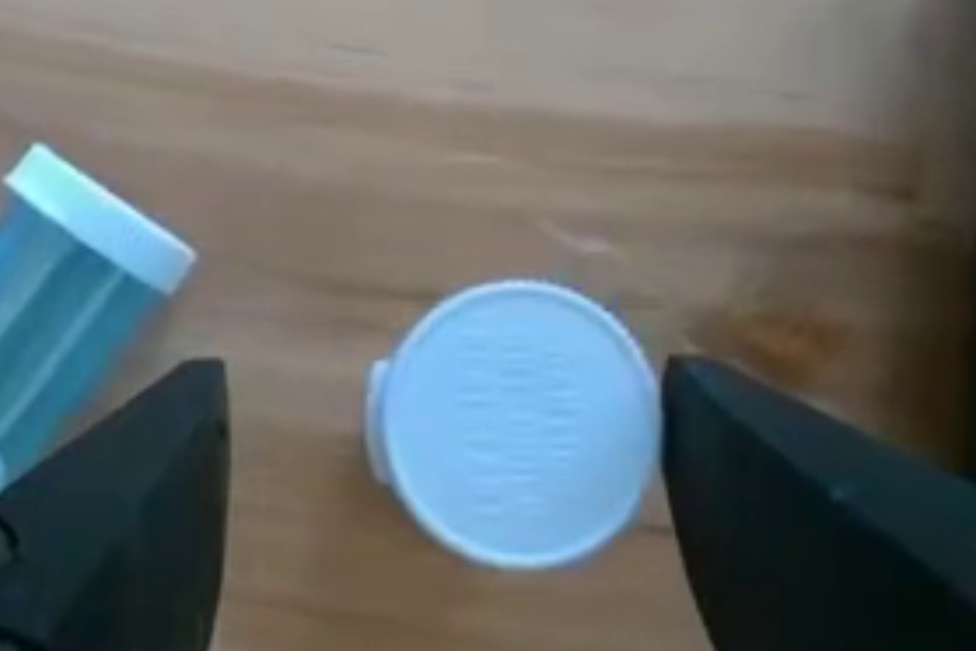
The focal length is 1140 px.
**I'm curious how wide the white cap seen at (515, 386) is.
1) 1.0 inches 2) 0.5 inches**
1) 1.0 inches

